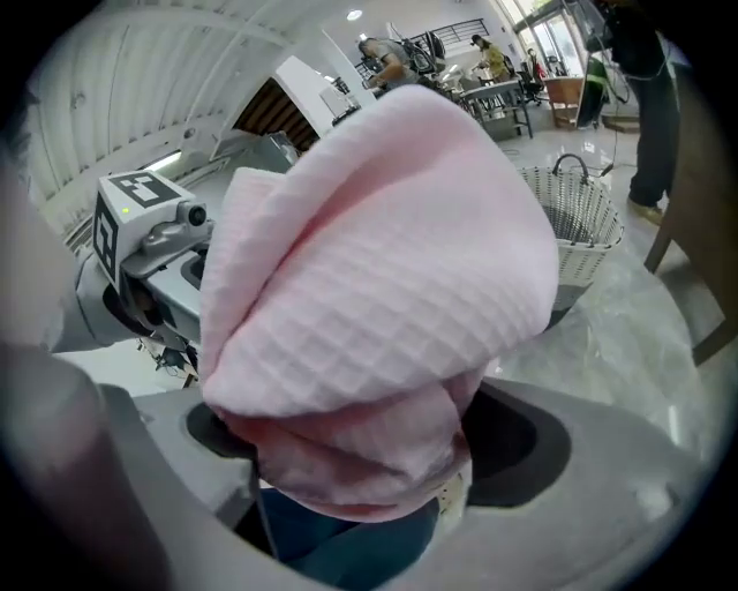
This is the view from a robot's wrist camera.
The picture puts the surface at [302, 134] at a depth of 319 centimeters.
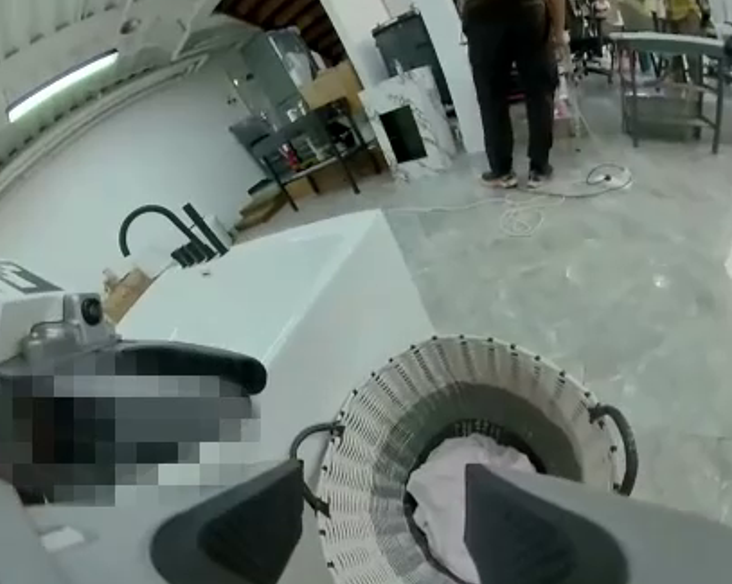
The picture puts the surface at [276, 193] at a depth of 379 centimeters.
